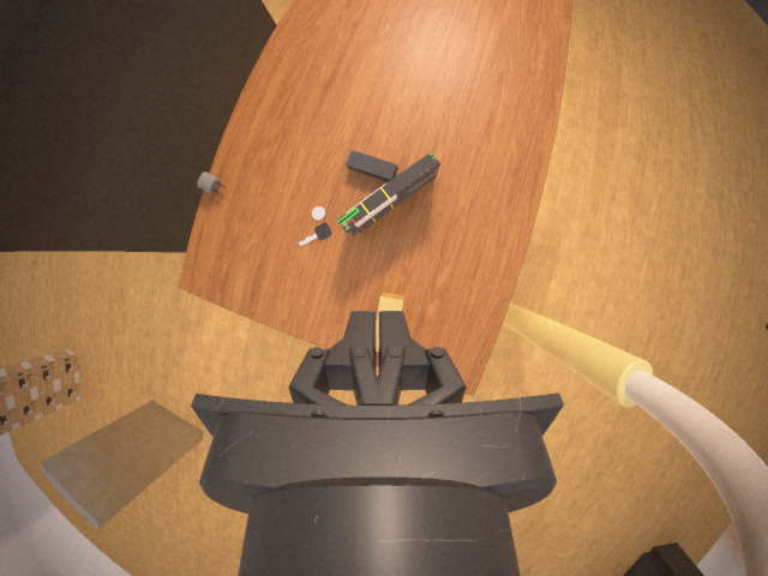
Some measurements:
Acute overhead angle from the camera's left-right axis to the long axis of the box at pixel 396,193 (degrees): 36 deg
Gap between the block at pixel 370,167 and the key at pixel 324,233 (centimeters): 8.7 centimetres
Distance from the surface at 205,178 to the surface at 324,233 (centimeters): 22.5 centimetres
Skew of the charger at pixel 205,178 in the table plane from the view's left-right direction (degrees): 29 deg
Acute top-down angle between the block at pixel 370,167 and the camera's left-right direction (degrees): 21 deg
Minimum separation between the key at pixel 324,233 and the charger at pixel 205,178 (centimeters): 16.1 centimetres
